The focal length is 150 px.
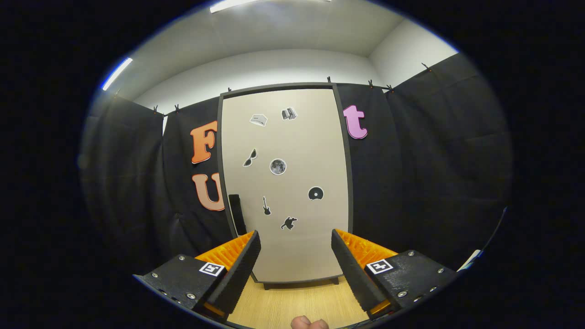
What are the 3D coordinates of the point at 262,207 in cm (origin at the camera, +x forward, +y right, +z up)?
(38.5, -9.3, -11.3)

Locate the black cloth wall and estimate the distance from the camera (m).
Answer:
(424, 173), 0.759 m

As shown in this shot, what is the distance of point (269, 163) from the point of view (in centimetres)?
38.3

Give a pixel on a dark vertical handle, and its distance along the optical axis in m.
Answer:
(237,214), 0.373 m

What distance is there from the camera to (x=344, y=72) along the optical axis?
1.00 meters

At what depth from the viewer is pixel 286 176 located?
385mm

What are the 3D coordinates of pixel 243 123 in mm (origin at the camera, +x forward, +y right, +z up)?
(374, -146, 148)

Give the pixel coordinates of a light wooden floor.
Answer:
[297,306]

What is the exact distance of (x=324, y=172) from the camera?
1.260 feet

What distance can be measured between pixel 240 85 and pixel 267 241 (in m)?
1.21

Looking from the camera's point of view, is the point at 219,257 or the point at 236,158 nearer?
the point at 219,257

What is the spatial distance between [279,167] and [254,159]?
71mm

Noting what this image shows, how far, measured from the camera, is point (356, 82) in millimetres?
995

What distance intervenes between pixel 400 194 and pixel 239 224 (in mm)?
1141

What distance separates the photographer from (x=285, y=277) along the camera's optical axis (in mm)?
398

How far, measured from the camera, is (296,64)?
98.2 cm

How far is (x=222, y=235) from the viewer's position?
855 mm

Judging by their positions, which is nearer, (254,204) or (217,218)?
(254,204)

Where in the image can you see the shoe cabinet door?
(292, 247)

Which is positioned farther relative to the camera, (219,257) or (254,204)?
(254,204)

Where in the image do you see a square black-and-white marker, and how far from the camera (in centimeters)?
[212, 269], 6.0 centimeters

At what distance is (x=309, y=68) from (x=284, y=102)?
39.35 inches
